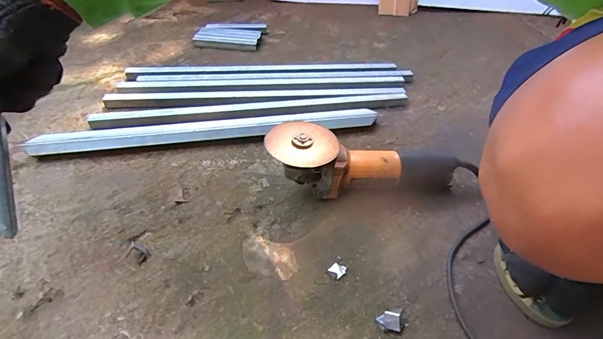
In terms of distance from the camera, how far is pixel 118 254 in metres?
0.419

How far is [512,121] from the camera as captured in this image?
0.168 m

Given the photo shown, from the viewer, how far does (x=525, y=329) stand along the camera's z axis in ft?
1.247

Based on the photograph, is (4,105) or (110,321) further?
(110,321)

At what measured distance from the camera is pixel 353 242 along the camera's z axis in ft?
1.488

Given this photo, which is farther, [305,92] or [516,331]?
[305,92]

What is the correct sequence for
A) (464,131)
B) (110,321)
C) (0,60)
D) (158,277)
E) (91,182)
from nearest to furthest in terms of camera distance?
(0,60)
(110,321)
(158,277)
(91,182)
(464,131)

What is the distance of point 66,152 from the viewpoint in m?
0.523

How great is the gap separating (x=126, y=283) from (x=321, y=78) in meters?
0.535

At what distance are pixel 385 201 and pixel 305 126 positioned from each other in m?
0.168

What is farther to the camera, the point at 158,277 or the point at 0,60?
the point at 158,277

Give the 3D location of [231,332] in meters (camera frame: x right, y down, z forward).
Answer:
(-0.077, 0.178, 0.359)

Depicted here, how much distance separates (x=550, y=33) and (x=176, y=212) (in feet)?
4.015

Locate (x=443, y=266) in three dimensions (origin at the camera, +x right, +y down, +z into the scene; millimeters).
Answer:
(186, 127, 430)

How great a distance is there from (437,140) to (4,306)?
673mm

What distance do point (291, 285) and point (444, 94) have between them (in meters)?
0.576

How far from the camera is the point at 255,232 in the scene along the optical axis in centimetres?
45.7

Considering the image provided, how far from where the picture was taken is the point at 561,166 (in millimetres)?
138

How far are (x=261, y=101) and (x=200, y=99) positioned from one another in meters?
0.118

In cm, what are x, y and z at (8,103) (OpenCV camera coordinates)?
(-28.2, -6.3, 31.7)

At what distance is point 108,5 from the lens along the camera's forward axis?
323 mm

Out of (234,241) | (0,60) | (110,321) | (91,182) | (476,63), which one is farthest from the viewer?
(476,63)

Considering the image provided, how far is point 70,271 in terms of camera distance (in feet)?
1.304
